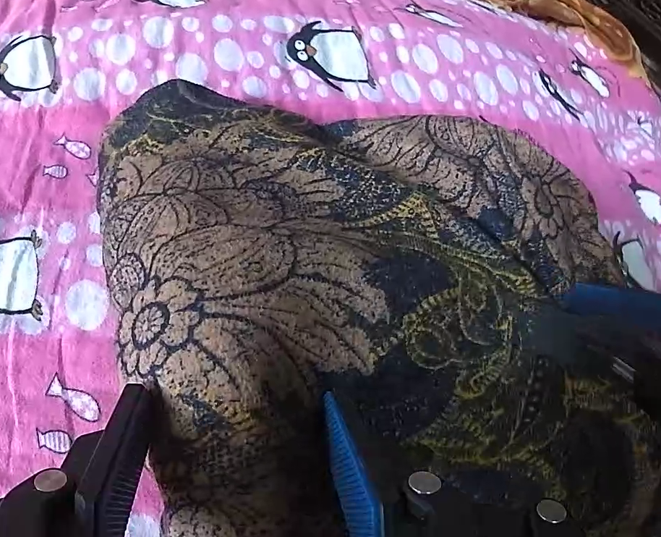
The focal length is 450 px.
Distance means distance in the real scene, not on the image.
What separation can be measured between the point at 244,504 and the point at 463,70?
0.949 ft

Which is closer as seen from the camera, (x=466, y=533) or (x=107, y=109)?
(x=466, y=533)

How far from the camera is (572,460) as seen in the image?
13.6 centimetres

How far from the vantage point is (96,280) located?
6.82 inches

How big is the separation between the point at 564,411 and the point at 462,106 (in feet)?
0.659

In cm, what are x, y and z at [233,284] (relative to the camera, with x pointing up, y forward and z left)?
(-0.4, 12.1, 2.7)

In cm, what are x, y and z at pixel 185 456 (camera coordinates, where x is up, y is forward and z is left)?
(-4.6, 9.8, 3.4)

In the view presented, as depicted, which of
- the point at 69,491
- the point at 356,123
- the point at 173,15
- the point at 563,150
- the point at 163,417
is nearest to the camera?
the point at 69,491

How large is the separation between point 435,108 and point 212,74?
0.455 ft

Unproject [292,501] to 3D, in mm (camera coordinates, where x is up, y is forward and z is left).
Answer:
(-55, 96, 7)

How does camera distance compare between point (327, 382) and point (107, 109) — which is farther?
point (107, 109)

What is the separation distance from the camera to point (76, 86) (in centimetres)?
21.4

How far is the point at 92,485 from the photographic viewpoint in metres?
0.068

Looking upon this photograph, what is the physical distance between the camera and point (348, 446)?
0.093 m

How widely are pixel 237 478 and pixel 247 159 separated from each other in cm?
12.0

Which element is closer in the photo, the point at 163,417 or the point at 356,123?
the point at 163,417

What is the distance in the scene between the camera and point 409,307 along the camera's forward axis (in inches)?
5.71

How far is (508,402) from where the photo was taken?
0.471 feet

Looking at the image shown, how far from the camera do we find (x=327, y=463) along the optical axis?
106mm

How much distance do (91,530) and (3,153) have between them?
220 mm

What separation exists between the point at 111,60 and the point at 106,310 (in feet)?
0.516

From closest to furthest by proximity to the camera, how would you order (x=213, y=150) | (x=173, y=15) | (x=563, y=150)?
(x=213, y=150) < (x=173, y=15) < (x=563, y=150)

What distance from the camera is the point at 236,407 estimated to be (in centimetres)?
10.2
